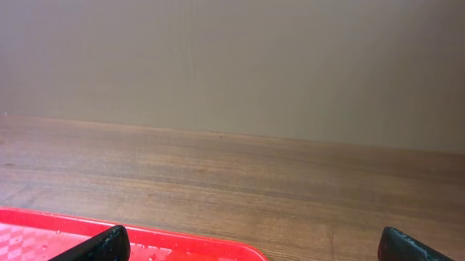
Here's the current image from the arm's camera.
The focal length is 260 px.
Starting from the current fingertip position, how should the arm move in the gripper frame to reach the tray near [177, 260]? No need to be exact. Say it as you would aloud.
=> left by eighty-nine millimetres, then down by one hundred seventy-five millimetres, then forward by one hundred forty-two millimetres
